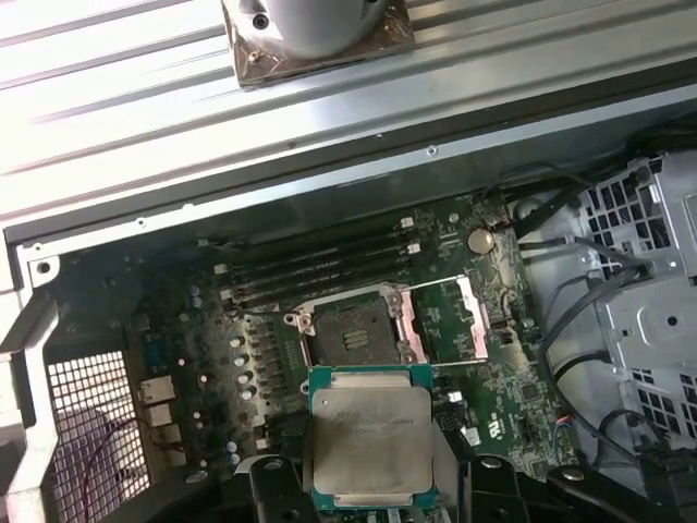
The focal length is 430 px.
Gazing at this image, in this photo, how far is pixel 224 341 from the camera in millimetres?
341

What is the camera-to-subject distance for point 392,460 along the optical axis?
0.155 metres

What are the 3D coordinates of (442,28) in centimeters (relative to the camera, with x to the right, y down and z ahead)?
(8.6, -21.1, 38.0)

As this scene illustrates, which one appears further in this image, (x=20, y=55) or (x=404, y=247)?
(x=20, y=55)

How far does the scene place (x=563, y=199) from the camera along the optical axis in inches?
13.69

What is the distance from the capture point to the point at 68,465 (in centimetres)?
22.7

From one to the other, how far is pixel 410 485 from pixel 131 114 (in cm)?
37.4

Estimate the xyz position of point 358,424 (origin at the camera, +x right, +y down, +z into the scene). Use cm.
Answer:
(0.5, 5.7, 15.5)

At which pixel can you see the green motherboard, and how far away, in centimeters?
(506, 386), 33.5 centimeters

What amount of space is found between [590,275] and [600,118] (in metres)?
0.191

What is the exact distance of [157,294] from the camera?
1.133 ft

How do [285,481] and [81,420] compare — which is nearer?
[285,481]

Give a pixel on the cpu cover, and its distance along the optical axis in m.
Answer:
[447, 318], 0.339 m

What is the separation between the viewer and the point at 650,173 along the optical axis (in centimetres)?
26.8

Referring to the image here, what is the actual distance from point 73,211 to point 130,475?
0.181 meters

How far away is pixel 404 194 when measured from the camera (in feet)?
1.000

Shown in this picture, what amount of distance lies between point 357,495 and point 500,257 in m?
0.239

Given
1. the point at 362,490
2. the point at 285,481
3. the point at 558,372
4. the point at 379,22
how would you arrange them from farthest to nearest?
the point at 379,22 > the point at 558,372 > the point at 362,490 > the point at 285,481

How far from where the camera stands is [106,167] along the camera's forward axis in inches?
14.74
